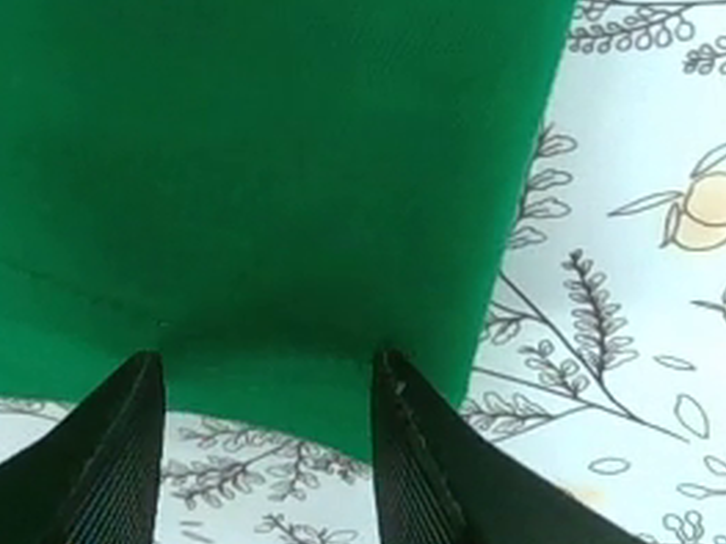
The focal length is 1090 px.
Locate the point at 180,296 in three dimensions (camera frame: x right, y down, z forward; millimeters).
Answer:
(-26, 4, 155)

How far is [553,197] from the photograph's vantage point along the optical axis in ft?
0.480

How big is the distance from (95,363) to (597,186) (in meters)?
0.079

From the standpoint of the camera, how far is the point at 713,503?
7.50 inches

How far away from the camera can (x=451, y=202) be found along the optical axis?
0.141 meters

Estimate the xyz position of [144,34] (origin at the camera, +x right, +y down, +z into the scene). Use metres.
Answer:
(-0.026, -0.028, 0.124)

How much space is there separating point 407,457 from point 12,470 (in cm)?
3.8

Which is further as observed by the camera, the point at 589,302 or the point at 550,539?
the point at 589,302

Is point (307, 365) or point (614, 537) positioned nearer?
point (614, 537)

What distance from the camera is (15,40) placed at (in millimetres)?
125

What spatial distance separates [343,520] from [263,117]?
0.306 feet

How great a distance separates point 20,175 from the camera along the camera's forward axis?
0.139 metres

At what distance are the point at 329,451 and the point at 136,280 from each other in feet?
0.169

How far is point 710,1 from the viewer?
12.6 centimetres

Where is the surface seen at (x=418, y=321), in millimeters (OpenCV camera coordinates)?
(8, 7, 156)

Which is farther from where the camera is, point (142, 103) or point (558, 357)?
point (558, 357)

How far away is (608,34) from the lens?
12.9cm

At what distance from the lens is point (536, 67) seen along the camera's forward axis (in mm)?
127

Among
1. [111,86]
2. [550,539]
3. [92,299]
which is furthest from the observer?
[92,299]

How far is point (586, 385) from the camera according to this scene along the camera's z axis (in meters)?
0.171

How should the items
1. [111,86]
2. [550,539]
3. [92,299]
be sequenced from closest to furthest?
1. [550,539]
2. [111,86]
3. [92,299]

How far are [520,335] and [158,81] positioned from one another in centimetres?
6.8
